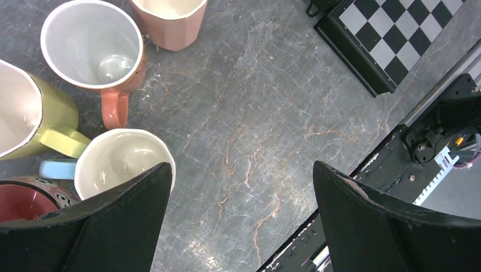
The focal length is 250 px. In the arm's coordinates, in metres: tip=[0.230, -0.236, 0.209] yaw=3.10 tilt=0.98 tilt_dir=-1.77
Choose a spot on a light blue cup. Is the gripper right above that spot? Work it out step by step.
Light blue cup: at (57, 169)
Going straight down, the gripper lands at: (209, 161)
Offset right in the picture ≈ -0.140 m
Offset up in the picture ≈ -0.004 m
Picture right, in the arm's axes = (cos(yaw), sin(yaw)) = (cos(3.10), sin(3.10)) = (-0.999, 0.042)
Picture up, in the arm's axes = (-sin(yaw), cos(yaw)) = (-0.042, -0.999)
Move = offset right × picture right + offset up × picture up = -0.140 × (-0.999, 0.042) + (-0.004) × (-0.042, -0.999) = (0.140, -0.002) m
New position = tip + move = (0.230, -0.236) + (0.140, -0.002) = (0.370, -0.238) m
Distance to move = √(0.140² + (-0.002)²) = 0.140 m
Lined up (within 0.02 m)? 0.140 ≥ 0.02, so no
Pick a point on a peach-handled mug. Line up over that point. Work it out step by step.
Peach-handled mug: at (91, 36)
Going straight down, the gripper lands at: (209, 161)
Offset right in the picture ≈ -0.130 m
Offset up in the picture ≈ 0.132 m
Picture right, in the arm's axes = (cos(yaw), sin(yaw)) = (cos(3.10), sin(3.10)) = (-0.999, 0.042)
Picture up, in the arm's axes = (-sin(yaw), cos(yaw)) = (-0.042, -0.999)
Move = offset right × picture right + offset up × picture up = -0.130 × (-0.999, 0.042) + 0.132 × (-0.042, -0.999) = (0.124, -0.137) m
New position = tip + move = (0.230, -0.236) + (0.124, -0.137) = (0.354, -0.373) m
Distance to move = √(0.124² + (-0.137)²) = 0.185 m
Lined up before moving (within 0.02 m)? 0.185 ≥ 0.02, so no
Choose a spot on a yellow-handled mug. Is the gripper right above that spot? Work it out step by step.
Yellow-handled mug: at (50, 109)
Going straight down, the gripper lands at: (209, 161)
Offset right in the picture ≈ -0.147 m
Offset up in the picture ≈ 0.048 m
Picture right, in the arm's axes = (cos(yaw), sin(yaw)) = (cos(3.10), sin(3.10)) = (-0.999, 0.042)
Picture up, in the arm's axes = (-sin(yaw), cos(yaw)) = (-0.042, -0.999)
Move = offset right × picture right + offset up × picture up = -0.147 × (-0.999, 0.042) + 0.048 × (-0.042, -0.999) = (0.145, -0.054) m
New position = tip + move = (0.230, -0.236) + (0.145, -0.054) = (0.375, -0.290) m
Distance to move = √(0.145² + (-0.054)²) = 0.155 m
Lined up (within 0.02 m)? 0.155 ≥ 0.02, so no
